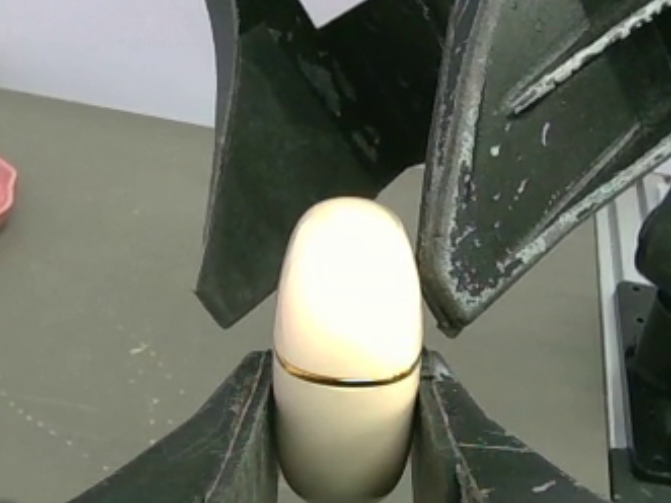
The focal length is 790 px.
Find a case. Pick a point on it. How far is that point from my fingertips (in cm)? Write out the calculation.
Where the fingertips would meet: at (345, 373), depth ≈ 14.9 cm
Case: at (347, 349), depth ≈ 10.9 cm
Ahead = object depth − fingertip depth = 10.9 − 14.9 = -4.0 cm
Right of the fingertips ≈ 0.0 cm
Down from the fingertips ≈ -0.8 cm
Straight-line distance = √(ahead² + right² + down²) = √((-4.0)² + 0.0² + (-0.8)²) = 4.1 cm
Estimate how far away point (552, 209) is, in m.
0.14
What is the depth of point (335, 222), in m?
0.12
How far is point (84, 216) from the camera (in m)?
0.65
